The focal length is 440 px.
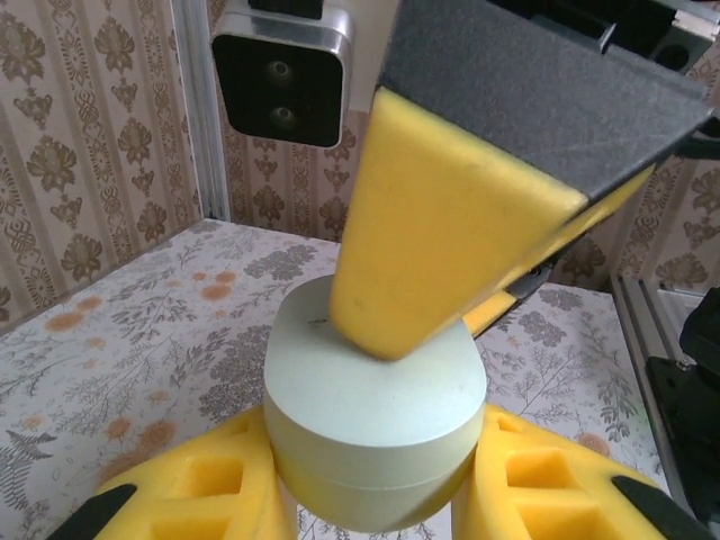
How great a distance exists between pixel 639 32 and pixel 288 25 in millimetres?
91

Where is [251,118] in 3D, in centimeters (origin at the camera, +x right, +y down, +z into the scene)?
(-4.0, -5.4, 15.5)

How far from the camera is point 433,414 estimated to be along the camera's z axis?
0.066 m

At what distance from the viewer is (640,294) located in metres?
0.640

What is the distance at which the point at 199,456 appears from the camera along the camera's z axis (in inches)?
2.72

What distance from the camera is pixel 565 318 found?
1.910ft

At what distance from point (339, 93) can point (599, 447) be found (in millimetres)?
410

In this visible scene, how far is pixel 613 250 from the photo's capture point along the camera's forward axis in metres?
0.672

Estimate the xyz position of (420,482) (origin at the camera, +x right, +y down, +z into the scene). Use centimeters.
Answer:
(0.8, 3.2, 6.5)

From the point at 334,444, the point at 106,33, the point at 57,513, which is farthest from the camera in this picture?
the point at 106,33

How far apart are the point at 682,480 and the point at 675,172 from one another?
0.416 meters

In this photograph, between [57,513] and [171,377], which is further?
[171,377]

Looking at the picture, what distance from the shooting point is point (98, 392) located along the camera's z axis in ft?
1.436

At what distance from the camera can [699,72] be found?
1.788ft

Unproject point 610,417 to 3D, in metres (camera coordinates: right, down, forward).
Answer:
(0.246, 0.147, 0.433)

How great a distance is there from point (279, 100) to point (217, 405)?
359 millimetres

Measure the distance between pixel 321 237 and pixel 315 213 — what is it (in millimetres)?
51

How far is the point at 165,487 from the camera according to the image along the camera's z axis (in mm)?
62

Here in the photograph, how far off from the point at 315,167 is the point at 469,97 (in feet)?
2.464

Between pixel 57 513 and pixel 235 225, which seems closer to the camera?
pixel 57 513

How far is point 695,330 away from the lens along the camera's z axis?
375mm

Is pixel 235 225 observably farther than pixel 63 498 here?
Yes

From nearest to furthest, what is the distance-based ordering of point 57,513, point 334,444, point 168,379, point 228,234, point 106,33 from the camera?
point 334,444
point 57,513
point 168,379
point 106,33
point 228,234
